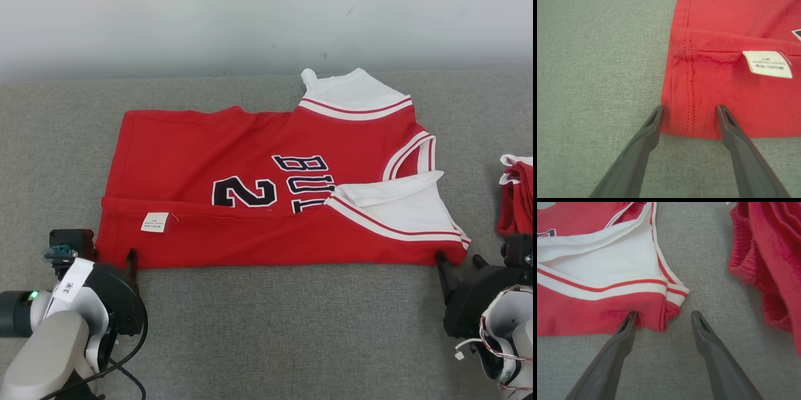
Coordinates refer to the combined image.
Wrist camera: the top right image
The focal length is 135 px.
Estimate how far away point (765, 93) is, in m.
0.108
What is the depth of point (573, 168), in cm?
9.3
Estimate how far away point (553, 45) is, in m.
0.144
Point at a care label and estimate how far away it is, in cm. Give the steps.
Pixel: (768, 63)
Opposite edges: (746, 60), (789, 65)
Apparent span = sqrt((789 - 746)**2 + (65 - 60)**2) = 43 px
Actual span ~ 2.6 cm
Distance from the camera = focal length * actual span / apparent span = 135 * 2.6 / 43 = 8.2 cm
